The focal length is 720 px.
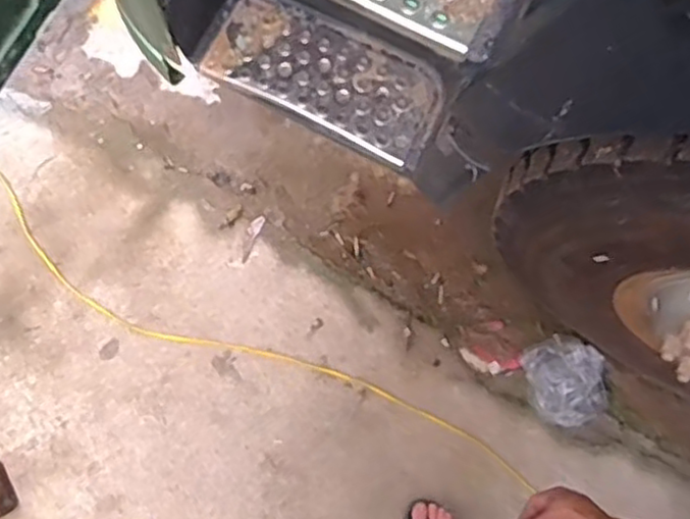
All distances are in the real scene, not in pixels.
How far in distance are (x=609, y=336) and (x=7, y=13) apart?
4.276 feet

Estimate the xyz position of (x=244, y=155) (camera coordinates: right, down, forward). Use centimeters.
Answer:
(-26.9, -27.6, 193.4)

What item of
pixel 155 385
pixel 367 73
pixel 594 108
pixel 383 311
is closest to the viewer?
pixel 594 108

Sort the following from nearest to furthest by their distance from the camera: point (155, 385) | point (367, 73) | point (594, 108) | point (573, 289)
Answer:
point (594, 108) → point (367, 73) → point (573, 289) → point (155, 385)

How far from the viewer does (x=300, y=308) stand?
68.77 inches

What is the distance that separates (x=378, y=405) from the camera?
1.656 metres

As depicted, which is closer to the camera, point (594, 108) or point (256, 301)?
point (594, 108)

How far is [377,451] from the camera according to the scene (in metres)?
1.602

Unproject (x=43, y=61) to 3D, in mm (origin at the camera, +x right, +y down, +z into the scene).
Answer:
(-846, -553, 2056)

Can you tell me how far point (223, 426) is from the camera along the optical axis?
5.197 feet

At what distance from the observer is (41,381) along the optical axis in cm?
161.3

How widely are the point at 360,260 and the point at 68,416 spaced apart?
0.780m

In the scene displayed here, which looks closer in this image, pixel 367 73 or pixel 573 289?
pixel 367 73

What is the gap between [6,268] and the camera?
172.8 centimetres

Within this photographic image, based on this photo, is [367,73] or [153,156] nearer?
[367,73]

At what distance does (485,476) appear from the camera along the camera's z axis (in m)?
1.605

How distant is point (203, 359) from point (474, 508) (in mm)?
698

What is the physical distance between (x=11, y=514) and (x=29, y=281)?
1.731 feet

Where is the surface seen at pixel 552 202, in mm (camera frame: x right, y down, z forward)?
(339, -92, 1164)

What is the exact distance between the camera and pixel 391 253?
1.858 meters

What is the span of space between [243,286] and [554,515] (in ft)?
3.662

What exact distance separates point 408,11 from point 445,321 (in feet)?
3.363

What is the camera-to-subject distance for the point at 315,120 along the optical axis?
123.6 centimetres
